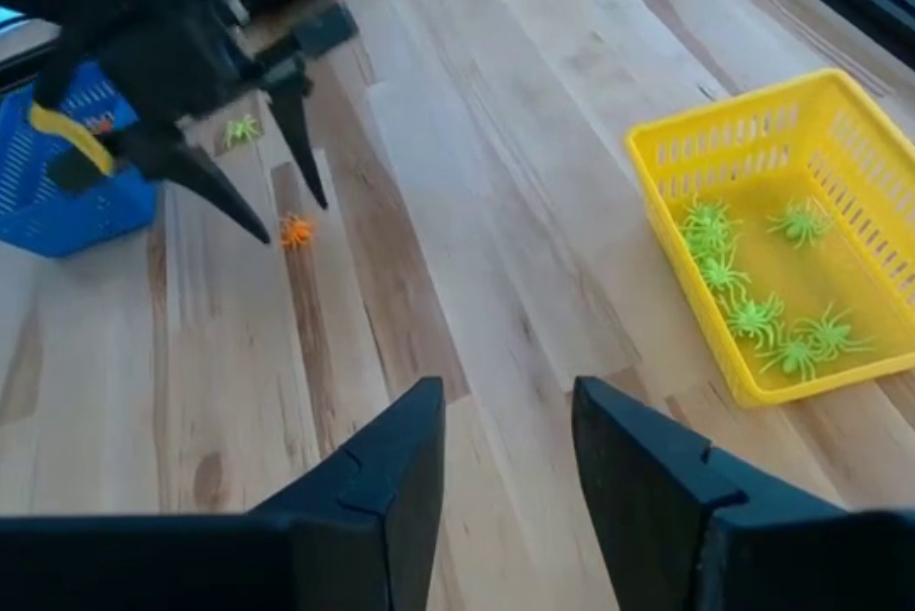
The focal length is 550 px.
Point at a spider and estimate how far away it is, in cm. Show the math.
Pixel: (803, 225)
Endpoints: (785, 212), (815, 242)
Apparent size = √((815 - 785)² + (242 - 212)²) = 42 px
Real size ≈ 2.2 cm
Depth = focal length × real size / apparent size = 550 × 2.2 / 42 = 28.8 cm
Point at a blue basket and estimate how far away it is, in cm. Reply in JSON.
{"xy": [51, 222], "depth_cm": 38.0}
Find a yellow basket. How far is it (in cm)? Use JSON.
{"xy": [800, 140], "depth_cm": 29.7}
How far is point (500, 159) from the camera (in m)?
0.371
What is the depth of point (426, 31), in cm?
46.0
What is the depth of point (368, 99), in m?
0.433
